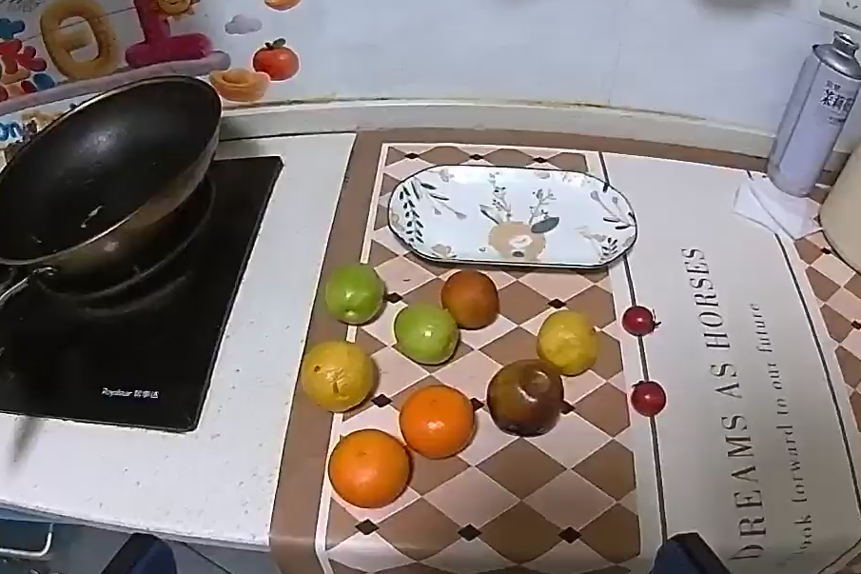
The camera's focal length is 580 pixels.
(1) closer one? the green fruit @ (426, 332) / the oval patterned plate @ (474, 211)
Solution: Looks like the green fruit.
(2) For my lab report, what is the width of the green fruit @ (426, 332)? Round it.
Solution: Around 6 cm, I'd say.
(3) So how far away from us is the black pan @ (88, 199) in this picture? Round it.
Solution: Somewhere near 63 cm.
